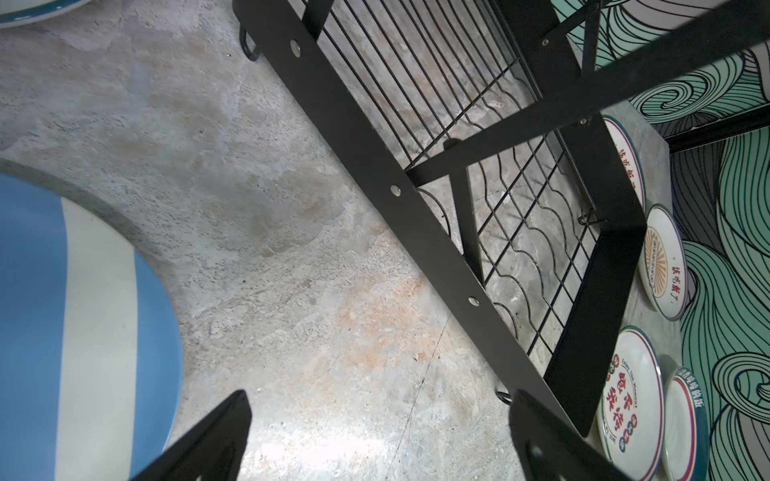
Question: is the dish rack located at [450, 97] left of the jaws
Answer: no

Question: In the robot's wrist image, does the tool tip move up or down to aim at the dish rack located at [450, 97]?
Answer: up

Question: How far is the dish rack located at [450, 97] from me, looking through this camera? I need it in cm. Digits only.
Answer: 28.2

